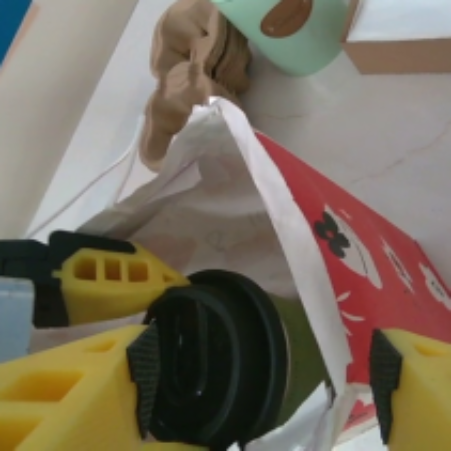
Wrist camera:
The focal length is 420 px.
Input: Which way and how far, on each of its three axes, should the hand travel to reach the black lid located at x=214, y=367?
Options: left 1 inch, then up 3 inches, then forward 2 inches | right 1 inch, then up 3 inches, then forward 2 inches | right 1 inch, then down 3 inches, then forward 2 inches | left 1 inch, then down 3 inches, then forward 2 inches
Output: left 1 inch, then down 3 inches, then forward 2 inches
